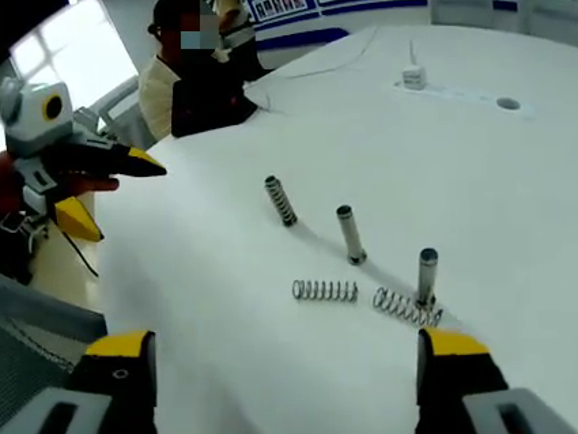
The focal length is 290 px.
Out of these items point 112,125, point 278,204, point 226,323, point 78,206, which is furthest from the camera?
point 112,125

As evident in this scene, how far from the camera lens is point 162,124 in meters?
0.81

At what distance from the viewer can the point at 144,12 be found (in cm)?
315.5

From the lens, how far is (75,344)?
1.21 m

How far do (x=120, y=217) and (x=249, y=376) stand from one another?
39.8 cm

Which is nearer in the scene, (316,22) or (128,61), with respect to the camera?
(316,22)

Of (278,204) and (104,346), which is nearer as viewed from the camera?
(104,346)

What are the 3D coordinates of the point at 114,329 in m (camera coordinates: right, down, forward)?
(-0.196, 0.131, 0.262)

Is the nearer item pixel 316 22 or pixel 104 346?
pixel 104 346

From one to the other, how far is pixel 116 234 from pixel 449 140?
510 mm

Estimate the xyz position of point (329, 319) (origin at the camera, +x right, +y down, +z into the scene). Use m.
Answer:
(0.031, 0.078, 0.206)

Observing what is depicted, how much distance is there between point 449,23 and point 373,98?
1549 mm

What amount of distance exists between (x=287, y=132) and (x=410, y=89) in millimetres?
226

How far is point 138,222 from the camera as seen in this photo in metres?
0.41

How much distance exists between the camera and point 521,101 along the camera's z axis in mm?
303

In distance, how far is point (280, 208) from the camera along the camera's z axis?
279 millimetres

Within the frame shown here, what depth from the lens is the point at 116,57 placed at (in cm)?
322.2

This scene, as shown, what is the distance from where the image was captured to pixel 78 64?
2901 millimetres

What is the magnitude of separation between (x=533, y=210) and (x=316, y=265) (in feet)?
0.70

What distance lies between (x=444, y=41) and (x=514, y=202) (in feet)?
2.09

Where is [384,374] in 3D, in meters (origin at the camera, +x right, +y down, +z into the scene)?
(0.062, 0.105, 0.160)

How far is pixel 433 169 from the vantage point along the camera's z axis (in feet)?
0.91

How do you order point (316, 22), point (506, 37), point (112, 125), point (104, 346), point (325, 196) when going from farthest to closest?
point (316, 22)
point (112, 125)
point (506, 37)
point (325, 196)
point (104, 346)
